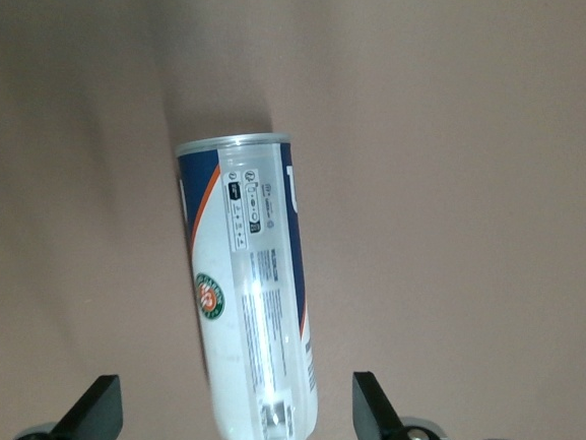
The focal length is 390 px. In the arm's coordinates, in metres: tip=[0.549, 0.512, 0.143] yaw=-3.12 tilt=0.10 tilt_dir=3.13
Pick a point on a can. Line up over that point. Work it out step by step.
Can: at (249, 307)
Going straight down, the gripper lands at: (230, 314)
Offset right in the image ≈ 0.012 m
Offset up in the image ≈ 0.005 m
Image right, in the arm's axes = (cos(yaw), sin(yaw)) = (cos(-3.12), sin(-3.12)) = (-1.000, -0.022)
Image up, in the arm's axes = (-sin(yaw), cos(yaw)) = (0.022, -1.000)
Move = offset right × image right + offset up × image up = 0.012 × (-1.000, -0.022) + 0.005 × (0.022, -1.000) = (-0.012, -0.005) m
New position = tip + move = (0.549, 0.512) + (-0.012, -0.005) = (0.537, 0.507) m
Length of the move = √((-0.012)² + (-0.005)²) = 0.013 m
Lined up before the move (within 0.02 m)? 0.013 < 0.02, so yes
